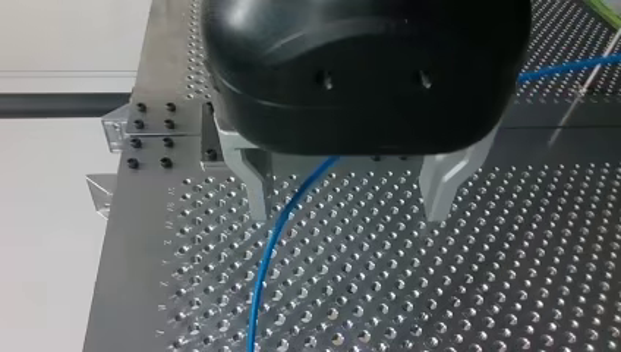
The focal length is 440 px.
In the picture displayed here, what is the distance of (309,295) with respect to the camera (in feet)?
1.129

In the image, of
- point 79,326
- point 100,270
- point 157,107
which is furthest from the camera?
point 157,107

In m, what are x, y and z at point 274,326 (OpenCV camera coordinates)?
(-0.030, 0.099, 0.323)

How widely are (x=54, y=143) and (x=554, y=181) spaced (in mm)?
536

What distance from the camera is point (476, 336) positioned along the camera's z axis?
0.335 meters

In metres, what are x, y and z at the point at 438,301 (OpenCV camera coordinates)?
(0.098, 0.088, 0.354)

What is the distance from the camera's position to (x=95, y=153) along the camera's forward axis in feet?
1.569

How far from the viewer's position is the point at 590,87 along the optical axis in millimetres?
628

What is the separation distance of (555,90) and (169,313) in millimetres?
570

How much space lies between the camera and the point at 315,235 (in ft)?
1.282

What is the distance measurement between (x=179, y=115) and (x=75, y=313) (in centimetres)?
23.4

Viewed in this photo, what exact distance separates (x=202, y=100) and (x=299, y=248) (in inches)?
9.12

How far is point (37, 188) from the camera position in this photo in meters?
0.419

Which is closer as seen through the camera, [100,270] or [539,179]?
[100,270]

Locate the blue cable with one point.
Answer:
(261, 276)

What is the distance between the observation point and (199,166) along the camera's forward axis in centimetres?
43.2

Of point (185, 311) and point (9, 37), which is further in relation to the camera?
point (9, 37)

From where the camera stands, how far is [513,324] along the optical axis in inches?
13.70

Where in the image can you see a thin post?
[585, 90]
